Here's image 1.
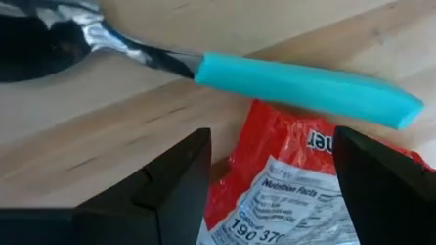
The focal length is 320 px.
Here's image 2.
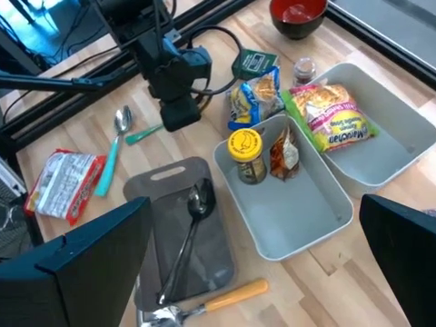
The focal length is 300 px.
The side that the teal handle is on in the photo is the left.
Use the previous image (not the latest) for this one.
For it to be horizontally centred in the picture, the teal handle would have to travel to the left.
